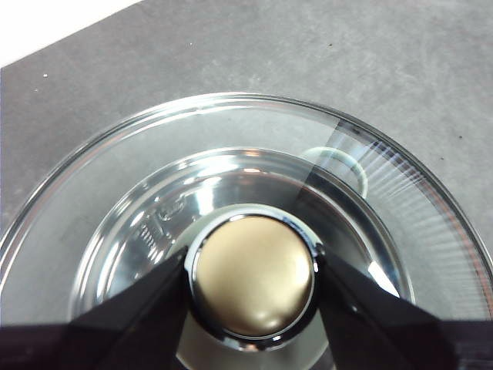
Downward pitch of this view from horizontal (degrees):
62
